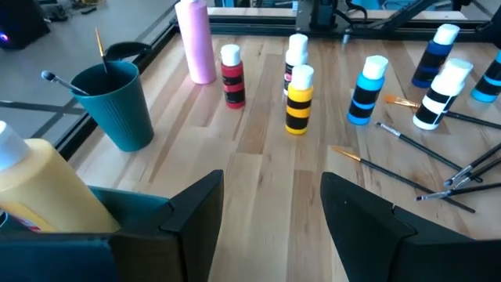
Input: If the camera were rotated 180 degrees about its viewing axis, would the paintbrush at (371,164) appear to the left of the gripper?
Output: yes
Input: Would the teal cup mostly fit inside a crop of the image's right half?
Output: no
Input: Camera's-eye view: which sideways move, left or right, would risk hitting the paintbrush?
Output: right
Input: If the teal cup were nudged slightly rightward in the image, would it get farther sideways from the tall pink squeeze bottle at (192,24)?
Output: no
Input: Nudging the tall pink squeeze bottle at (192,24) sideways with fingers on its right side in the camera's view: toward the gripper or away from the gripper?
Output: away from the gripper
Input: Suppose the picture is drawn on a screen starting at its top row. Which shows up first, the teal cup or the paintbrush?
Output: the teal cup
